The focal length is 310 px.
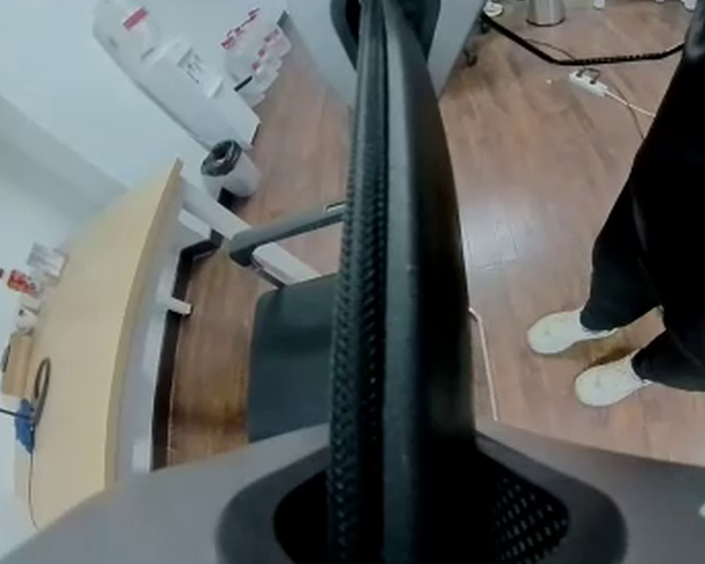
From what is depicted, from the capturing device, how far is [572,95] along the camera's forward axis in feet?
3.47

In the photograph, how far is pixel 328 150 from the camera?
169.1 cm

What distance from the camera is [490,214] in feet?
3.51

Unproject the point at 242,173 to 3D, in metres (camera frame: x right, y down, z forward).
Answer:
(-0.662, -0.631, 1.751)

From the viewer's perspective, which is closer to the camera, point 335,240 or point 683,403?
point 683,403

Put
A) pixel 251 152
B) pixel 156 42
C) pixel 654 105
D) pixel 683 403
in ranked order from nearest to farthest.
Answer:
pixel 683 403 < pixel 654 105 < pixel 156 42 < pixel 251 152

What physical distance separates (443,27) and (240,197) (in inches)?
79.41

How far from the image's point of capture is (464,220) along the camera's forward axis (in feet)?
3.66

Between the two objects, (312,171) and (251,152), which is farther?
(251,152)

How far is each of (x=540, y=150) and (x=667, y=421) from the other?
1.10 metres

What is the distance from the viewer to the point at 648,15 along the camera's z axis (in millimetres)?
968

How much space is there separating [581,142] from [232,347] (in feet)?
6.04

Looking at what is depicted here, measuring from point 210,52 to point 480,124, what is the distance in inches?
95.70

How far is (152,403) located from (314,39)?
1.94 meters

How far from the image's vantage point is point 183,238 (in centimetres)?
177.2

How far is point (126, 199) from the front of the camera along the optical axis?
81.8cm

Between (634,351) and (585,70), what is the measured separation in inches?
53.76

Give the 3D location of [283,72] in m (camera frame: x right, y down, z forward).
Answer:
(-0.688, -1.883, 2.475)

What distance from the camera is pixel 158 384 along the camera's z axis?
1.58m

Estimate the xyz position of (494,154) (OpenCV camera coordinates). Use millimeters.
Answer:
(596, -547, 1150)

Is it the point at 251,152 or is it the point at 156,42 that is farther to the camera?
the point at 251,152

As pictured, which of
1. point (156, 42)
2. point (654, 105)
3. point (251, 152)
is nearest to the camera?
point (654, 105)

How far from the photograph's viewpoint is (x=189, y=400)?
4.991ft
